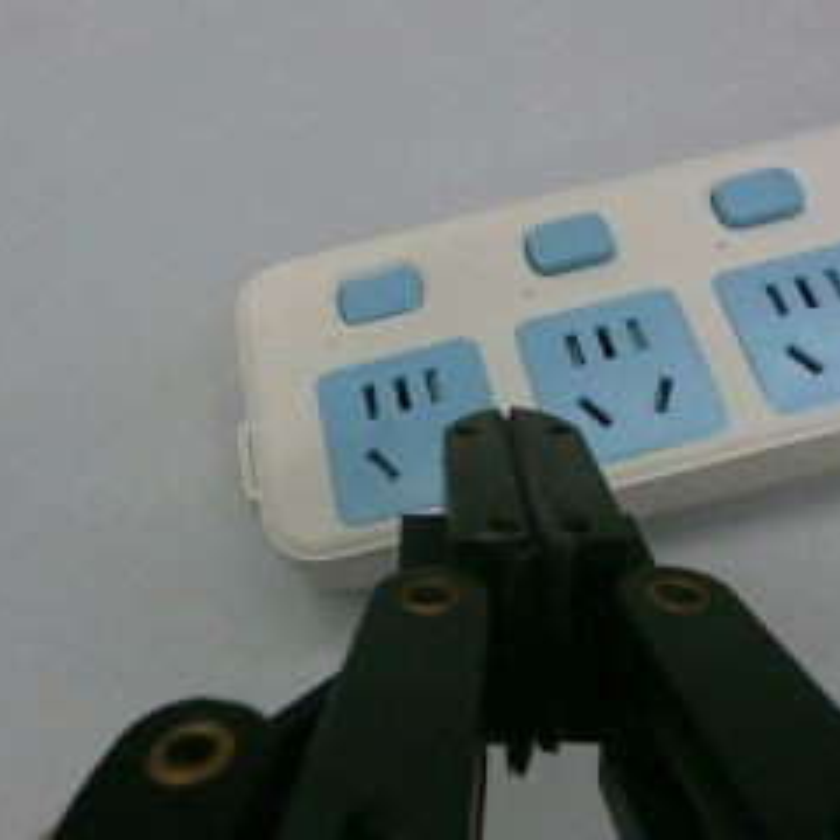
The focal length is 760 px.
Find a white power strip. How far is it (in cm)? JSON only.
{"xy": [792, 306], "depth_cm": 15.2}
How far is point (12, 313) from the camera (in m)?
0.212
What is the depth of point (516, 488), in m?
0.091
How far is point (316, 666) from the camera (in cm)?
16.2
